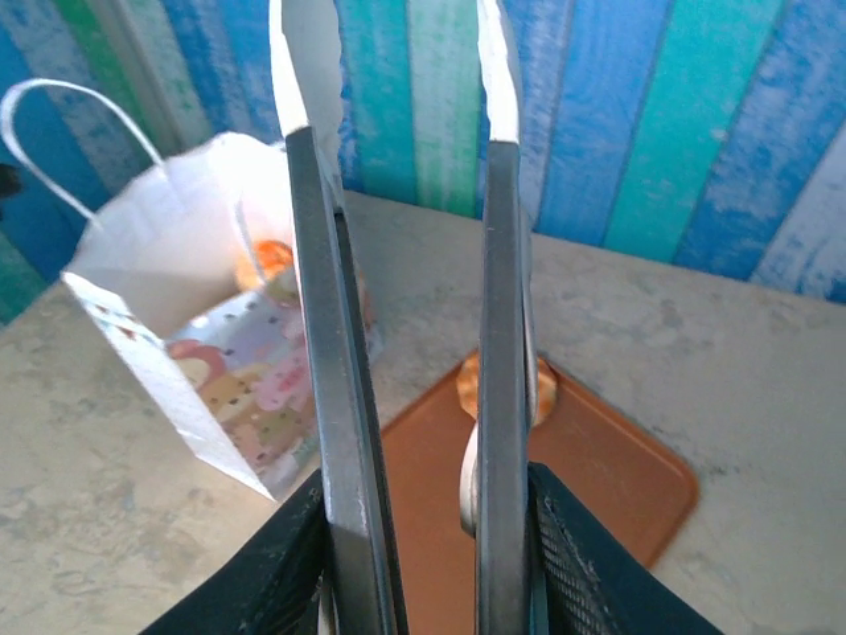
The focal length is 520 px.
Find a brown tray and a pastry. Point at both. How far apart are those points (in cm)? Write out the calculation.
Brown tray: at (636, 486), depth ≈ 50.0 cm
Pastry: at (274, 254), depth ≈ 53.5 cm
Difference in the image plane ≈ 42.7 cm
Depth difference = 53.5 - 50.0 = 3.5 cm
Total distance = √(difference in the image plane² + depth difference²) = √(42.7² + 3.5²) = 42.8 cm
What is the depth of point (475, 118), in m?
0.669
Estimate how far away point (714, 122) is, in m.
0.556
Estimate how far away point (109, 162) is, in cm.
82.6
